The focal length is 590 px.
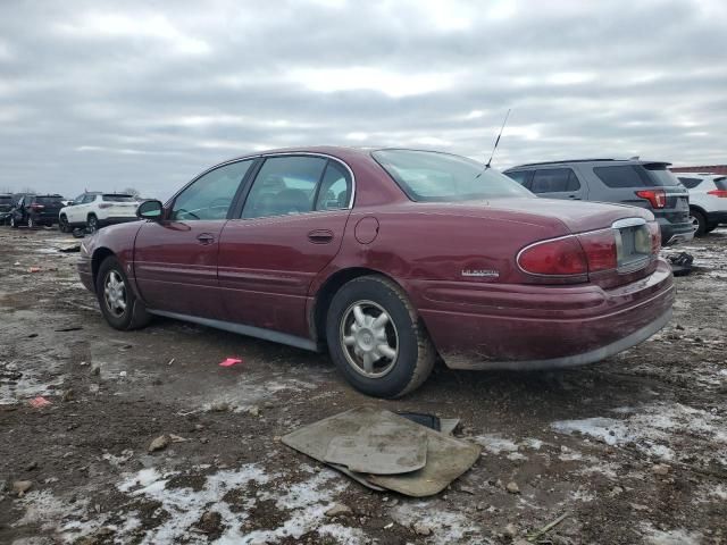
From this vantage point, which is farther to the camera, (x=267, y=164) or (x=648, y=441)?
(x=267, y=164)

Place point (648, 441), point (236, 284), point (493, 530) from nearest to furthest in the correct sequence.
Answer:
point (493, 530) → point (648, 441) → point (236, 284)

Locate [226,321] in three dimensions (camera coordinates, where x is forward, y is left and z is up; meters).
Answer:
(4.29, 1.00, -0.36)

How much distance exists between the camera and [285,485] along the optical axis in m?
2.43

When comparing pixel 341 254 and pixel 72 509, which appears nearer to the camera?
pixel 72 509

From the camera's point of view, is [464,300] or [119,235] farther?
[119,235]

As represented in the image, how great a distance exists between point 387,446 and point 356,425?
0.30 m

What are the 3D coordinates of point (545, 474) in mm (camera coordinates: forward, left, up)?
(2488, -774, -856)

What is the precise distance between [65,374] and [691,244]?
41.7 ft

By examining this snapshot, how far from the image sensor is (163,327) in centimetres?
543

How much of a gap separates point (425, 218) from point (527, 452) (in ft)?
4.14

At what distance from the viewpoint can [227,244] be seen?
4102mm

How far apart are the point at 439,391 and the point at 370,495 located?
48.0 inches

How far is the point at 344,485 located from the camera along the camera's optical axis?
2432 mm

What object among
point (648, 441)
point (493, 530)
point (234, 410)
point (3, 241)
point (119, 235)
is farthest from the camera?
point (3, 241)

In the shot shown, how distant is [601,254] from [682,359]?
1.78 m

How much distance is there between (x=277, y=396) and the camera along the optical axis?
3.49 metres

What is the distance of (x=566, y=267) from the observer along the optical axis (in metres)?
2.74

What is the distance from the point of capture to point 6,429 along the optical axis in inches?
120

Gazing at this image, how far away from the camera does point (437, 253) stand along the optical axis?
9.87 feet

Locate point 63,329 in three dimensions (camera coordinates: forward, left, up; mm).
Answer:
(5359, 2746, -524)

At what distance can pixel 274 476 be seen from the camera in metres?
2.51

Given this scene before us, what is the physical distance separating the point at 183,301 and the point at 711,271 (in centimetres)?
746
